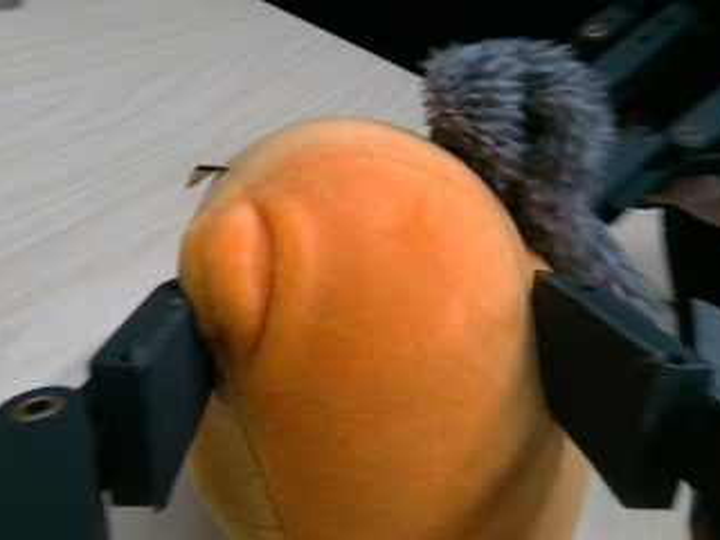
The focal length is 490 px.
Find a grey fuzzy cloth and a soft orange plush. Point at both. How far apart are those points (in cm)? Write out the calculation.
Grey fuzzy cloth: at (518, 109), depth ≈ 11.6 cm
Soft orange plush: at (379, 435), depth ≈ 7.8 cm
Gap in the image plane ≈ 7.5 cm
Depth gap = 11.6 - 7.8 = 3.8 cm
Total distance = sqrt(gap in the image plane^2 + depth gap^2) = sqrt(7.5^2 + 3.8^2) = 8.4 cm
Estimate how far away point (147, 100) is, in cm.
31.1
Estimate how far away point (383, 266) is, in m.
0.080
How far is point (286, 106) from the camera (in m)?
0.357
